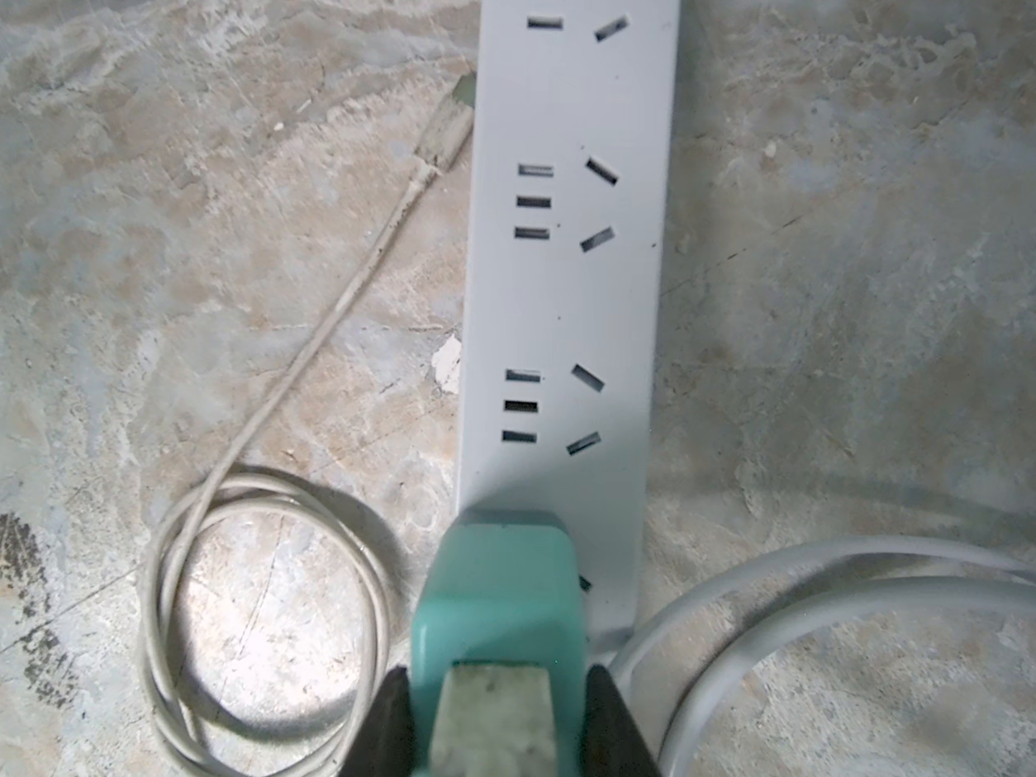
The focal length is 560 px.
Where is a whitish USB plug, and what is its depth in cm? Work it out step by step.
Location: (492, 713)
Endpoints: (429, 772), (557, 772)
Apparent size = 557 - 429 = 128 px
Actual size ≈ 1.5 cm
Distance from the camera = focal length * actual size / apparent size = 560 * 1.5 / 128 = 6.6 cm
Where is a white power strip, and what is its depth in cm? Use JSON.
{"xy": [573, 304], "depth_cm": 12.2}
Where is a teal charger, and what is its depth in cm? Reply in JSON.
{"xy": [496, 594], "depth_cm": 7.7}
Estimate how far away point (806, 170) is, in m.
0.149
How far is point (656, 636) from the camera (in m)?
0.141
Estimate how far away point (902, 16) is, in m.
0.147
